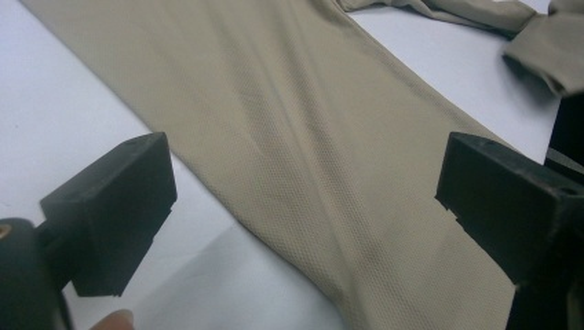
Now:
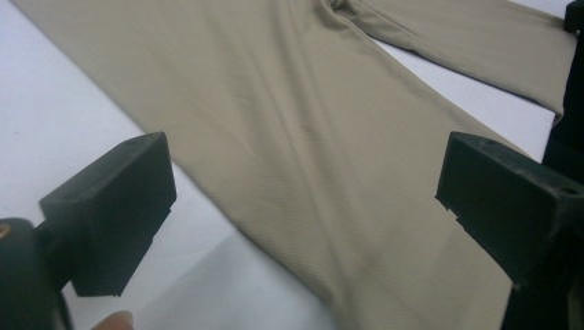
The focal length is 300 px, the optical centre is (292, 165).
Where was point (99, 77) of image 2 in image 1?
[103, 71]
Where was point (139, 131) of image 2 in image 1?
[143, 127]
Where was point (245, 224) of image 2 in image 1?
[250, 221]
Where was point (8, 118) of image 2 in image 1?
[11, 111]
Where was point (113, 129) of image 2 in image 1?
[117, 124]
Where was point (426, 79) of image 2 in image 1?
[428, 79]
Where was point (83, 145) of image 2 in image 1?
[87, 139]
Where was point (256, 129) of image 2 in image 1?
[261, 127]
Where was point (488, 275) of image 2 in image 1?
[489, 274]
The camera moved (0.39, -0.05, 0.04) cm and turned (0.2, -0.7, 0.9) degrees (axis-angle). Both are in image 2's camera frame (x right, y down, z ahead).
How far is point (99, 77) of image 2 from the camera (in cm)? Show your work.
In image 1: (103, 71)
Lens distortion: small
With the camera's turn undone = (103, 71) rotated by (-0.2, 0.7, -0.9) degrees = (107, 76)
Shift in x = 107 - 99 = 8 px, too small to triangulate
Depth by eye ≈ 16.3 cm
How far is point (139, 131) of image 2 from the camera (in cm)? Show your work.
In image 1: (143, 127)
Lens distortion: small
With the camera's turn undone = (143, 127) rotated by (-0.2, 0.7, -0.9) degrees = (147, 131)
Shift in x = 147 - 139 = 8 px, too small to triangulate
Depth by eye ≈ 14.6 cm
